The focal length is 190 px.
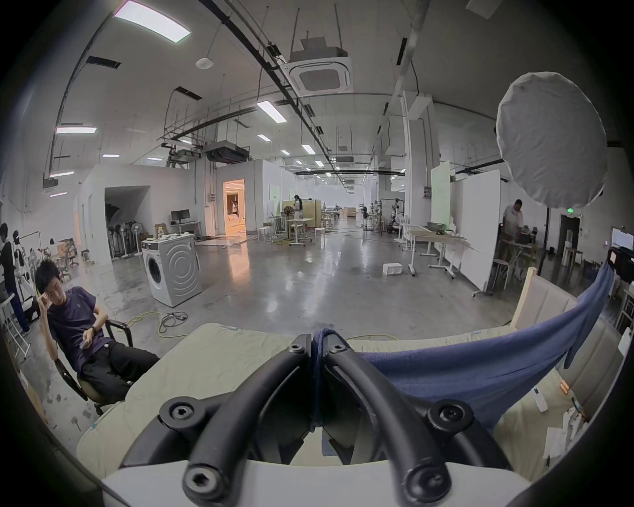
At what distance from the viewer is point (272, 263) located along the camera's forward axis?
3.742m

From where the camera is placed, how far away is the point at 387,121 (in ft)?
16.984

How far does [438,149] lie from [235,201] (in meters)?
7.515

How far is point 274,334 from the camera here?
93.2cm

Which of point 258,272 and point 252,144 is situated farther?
point 252,144

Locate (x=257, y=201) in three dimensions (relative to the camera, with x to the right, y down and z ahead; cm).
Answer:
(-221.5, -196.0, 662.3)

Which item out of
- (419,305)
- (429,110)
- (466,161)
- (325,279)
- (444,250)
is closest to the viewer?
(419,305)

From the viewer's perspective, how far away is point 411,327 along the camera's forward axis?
161.1 centimetres

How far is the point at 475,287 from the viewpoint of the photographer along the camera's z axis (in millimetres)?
2284

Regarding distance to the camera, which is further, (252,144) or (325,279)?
(252,144)

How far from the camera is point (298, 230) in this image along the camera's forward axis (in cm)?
608.7

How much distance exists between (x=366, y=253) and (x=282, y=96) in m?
4.348

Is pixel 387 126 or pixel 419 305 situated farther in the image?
pixel 387 126

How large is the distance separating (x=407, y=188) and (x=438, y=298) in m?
4.303

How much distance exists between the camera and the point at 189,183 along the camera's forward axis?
5954 mm

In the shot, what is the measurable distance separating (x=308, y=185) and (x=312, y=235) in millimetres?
2168

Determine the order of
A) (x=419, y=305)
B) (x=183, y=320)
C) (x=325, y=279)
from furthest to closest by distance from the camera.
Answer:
1. (x=325, y=279)
2. (x=419, y=305)
3. (x=183, y=320)

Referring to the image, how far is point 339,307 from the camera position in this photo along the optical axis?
212.7 centimetres

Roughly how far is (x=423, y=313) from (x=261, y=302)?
1923mm

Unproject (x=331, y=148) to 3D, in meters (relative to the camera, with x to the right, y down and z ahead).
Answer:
(0.609, -4.553, 7.251)

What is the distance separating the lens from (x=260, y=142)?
6.393 m

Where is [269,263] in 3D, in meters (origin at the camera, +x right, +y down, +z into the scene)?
(-0.972, 0.183, 3.793)

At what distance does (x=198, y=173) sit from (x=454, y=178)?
26.795ft
